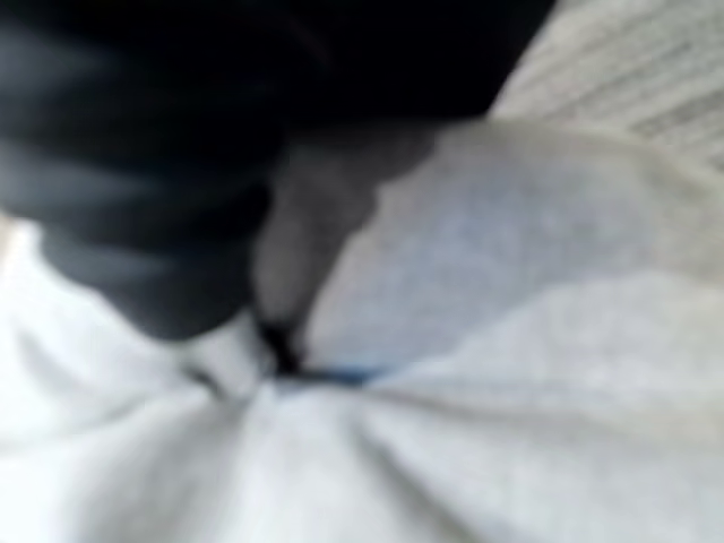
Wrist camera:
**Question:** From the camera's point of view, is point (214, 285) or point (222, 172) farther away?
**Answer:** point (214, 285)

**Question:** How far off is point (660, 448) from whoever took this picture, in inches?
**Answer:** 3.0 inches

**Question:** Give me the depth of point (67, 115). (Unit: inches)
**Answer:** 1.8 inches

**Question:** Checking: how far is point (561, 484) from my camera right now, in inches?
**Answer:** 3.0 inches

